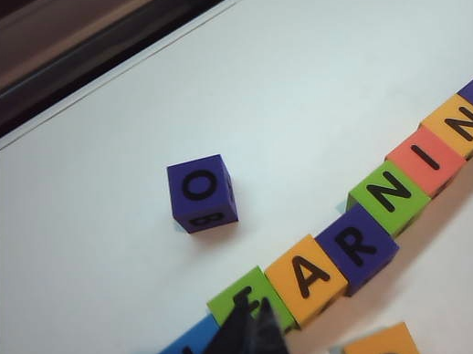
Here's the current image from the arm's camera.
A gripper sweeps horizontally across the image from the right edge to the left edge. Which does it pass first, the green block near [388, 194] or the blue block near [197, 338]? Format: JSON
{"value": "the green block"}

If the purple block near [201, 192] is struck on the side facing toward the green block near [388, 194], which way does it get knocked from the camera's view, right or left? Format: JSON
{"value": "left"}

